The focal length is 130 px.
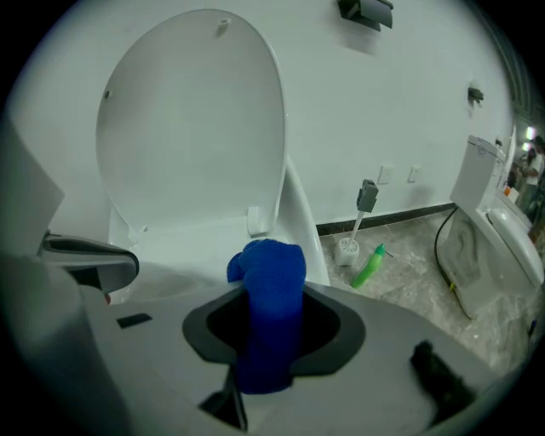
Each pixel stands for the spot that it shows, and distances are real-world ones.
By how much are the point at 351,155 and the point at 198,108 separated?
1.783 ft

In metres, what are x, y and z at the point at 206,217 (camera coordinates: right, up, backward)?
(-0.108, -0.001, -0.193)

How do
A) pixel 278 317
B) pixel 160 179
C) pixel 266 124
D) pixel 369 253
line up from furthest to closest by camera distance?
pixel 369 253, pixel 160 179, pixel 266 124, pixel 278 317

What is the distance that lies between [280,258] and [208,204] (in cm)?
16.0

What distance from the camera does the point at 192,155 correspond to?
15.7cm

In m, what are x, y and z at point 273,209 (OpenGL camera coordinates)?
(0.000, 0.010, -0.172)

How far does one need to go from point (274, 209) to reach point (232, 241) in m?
0.07

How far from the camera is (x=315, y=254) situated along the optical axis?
136 millimetres

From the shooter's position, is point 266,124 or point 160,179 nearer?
point 266,124

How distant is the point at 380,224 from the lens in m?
0.69

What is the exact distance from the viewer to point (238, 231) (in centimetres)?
17.0

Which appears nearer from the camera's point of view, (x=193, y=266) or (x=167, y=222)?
(x=193, y=266)

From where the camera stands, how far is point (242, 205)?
184mm

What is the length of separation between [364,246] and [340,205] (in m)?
0.27

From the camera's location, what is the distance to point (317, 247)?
0.14 metres

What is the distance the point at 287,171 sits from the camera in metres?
0.16

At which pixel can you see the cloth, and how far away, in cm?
(271, 290), 6.6 cm

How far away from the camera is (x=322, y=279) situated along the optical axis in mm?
121
